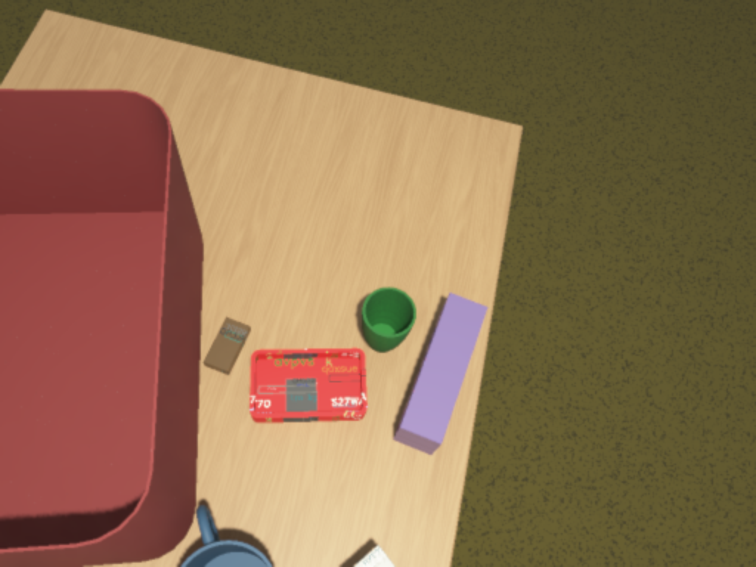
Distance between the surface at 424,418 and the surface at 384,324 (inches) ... 5.6
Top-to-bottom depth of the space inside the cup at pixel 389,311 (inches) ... 3.0
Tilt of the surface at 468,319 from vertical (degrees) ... 90
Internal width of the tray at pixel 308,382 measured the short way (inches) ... 2.6
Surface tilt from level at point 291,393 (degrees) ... 0
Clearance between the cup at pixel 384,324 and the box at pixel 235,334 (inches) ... 4.9
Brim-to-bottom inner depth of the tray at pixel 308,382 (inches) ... 0.7
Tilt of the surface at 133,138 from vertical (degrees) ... 0
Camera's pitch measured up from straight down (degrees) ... 25
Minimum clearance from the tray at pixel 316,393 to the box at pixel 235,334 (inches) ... 0.7
